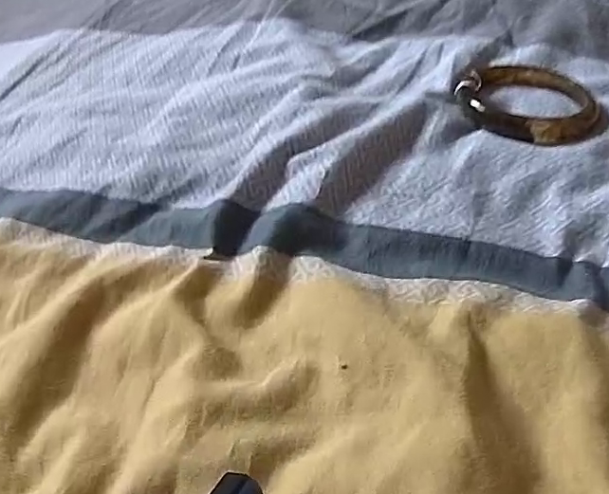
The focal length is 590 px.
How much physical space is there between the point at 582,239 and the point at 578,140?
0.07 meters

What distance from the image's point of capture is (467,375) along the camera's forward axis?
188mm

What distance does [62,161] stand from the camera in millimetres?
316

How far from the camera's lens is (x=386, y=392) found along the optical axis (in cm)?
18.7

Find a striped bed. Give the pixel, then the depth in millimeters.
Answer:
(367, 396), 186 millimeters

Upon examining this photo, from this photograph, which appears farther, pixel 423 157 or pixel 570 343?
pixel 423 157

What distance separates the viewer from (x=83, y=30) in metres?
0.46

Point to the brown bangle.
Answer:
(526, 103)

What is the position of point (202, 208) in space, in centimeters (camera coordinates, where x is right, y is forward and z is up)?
(-4.7, 26.6, 1.8)

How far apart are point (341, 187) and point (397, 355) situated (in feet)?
0.30

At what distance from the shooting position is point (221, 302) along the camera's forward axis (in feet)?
0.75

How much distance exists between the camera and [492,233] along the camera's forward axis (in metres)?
0.23

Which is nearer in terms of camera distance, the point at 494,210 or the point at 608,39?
the point at 494,210

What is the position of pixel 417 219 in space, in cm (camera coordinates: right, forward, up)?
(4.8, 24.6, 1.2)

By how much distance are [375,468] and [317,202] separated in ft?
0.41

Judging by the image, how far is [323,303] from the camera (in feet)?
0.72

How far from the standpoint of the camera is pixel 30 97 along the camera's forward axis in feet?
1.26

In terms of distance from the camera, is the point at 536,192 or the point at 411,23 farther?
the point at 411,23

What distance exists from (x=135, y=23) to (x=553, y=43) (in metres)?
0.32
